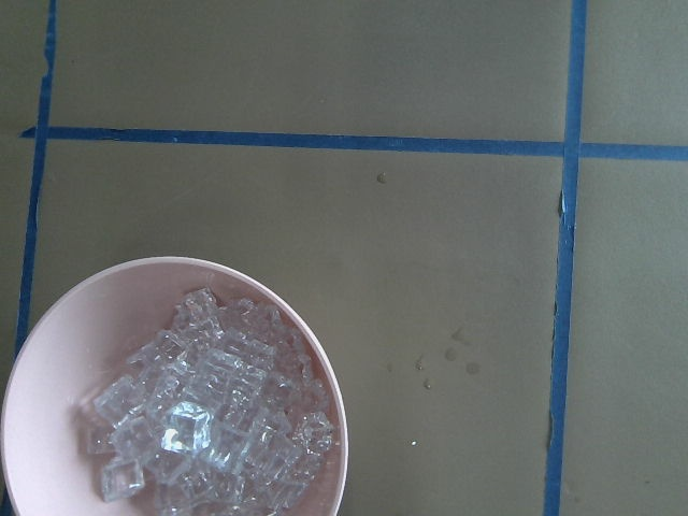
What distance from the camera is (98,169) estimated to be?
0.39 metres

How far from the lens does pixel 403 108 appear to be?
1.182ft

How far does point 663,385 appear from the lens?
33.1 centimetres

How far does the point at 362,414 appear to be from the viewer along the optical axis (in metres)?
0.35

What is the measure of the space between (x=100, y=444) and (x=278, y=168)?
22.6cm

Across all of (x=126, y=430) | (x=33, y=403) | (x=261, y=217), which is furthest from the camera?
(x=261, y=217)

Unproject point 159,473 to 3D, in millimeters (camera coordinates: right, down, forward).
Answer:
(-123, 144, 329)

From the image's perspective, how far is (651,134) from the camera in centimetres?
33.9

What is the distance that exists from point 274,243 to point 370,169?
3.50 inches

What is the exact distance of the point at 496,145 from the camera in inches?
13.82

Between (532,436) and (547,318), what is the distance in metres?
0.08

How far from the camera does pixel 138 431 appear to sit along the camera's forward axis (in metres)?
0.33

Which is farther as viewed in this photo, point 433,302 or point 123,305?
point 433,302

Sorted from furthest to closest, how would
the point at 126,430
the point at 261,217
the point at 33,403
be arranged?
1. the point at 261,217
2. the point at 126,430
3. the point at 33,403

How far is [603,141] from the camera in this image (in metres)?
0.34

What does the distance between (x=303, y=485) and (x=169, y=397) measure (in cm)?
10.4

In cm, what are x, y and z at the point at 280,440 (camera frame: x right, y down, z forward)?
(-4.2, 11.8, 31.9)

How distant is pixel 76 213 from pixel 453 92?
30.1 centimetres

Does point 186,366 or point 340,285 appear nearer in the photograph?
point 186,366

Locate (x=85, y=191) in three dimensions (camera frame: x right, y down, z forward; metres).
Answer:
(-0.203, -0.051, 0.389)

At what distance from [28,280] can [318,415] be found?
258 mm

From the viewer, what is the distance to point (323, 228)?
1.195 feet

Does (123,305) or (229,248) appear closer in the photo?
(123,305)
